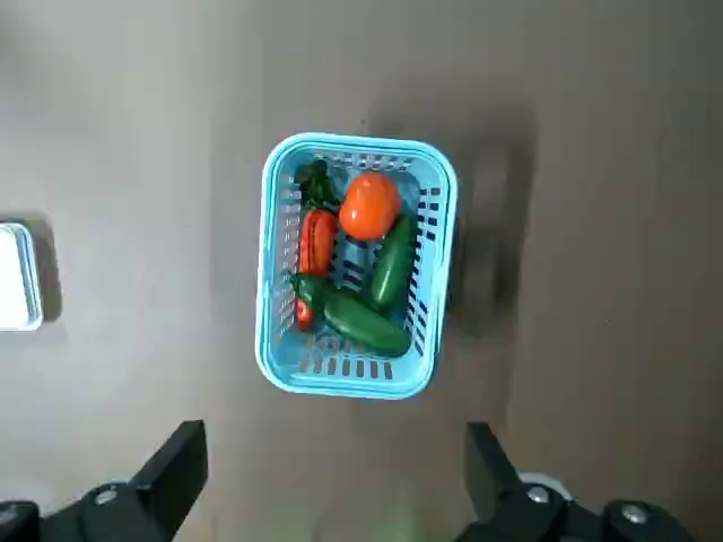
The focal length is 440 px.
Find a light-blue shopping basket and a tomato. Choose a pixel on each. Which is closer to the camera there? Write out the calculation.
Light-blue shopping basket: pixel (358, 141), depth ≈ 43.6 cm
Tomato: pixel (371, 204), depth ≈ 51.6 cm
Comparison: 43.6 < 51.6
Closer: light-blue shopping basket
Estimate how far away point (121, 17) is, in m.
0.553
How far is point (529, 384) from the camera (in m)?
0.646
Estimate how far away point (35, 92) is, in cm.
56.7
